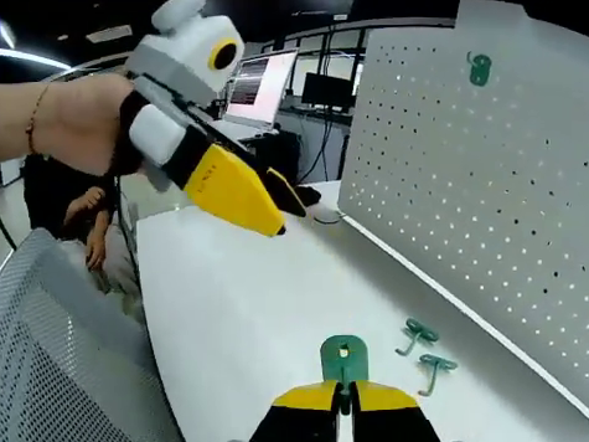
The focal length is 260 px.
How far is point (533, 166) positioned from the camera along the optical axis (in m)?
0.19

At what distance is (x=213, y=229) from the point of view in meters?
0.46

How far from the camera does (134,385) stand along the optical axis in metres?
0.18

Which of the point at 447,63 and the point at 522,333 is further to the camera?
the point at 447,63

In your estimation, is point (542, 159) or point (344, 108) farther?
point (344, 108)

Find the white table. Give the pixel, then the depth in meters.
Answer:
[252,313], 0.293 meters

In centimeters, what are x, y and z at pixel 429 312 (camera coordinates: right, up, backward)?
(17.8, -11.9, -30.0)

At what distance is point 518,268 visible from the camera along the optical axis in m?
0.22

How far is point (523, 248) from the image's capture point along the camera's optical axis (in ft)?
0.71

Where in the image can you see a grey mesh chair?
(41, 425)

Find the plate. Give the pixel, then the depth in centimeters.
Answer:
[525,189], 20.8 centimeters

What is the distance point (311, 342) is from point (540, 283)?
28.0cm

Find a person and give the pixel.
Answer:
(78,207)

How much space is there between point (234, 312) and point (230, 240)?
6.24 inches

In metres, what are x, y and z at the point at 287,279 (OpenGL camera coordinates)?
(-0.011, -0.079, -0.350)

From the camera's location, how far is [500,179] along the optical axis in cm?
23.5

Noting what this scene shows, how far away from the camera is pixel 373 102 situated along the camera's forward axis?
0.40 metres

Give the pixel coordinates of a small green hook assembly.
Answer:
(345, 358)

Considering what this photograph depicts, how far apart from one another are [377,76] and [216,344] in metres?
0.45

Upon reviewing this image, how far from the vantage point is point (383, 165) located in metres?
0.40

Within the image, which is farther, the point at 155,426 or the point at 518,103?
the point at 518,103

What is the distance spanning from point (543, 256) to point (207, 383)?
15.17 inches
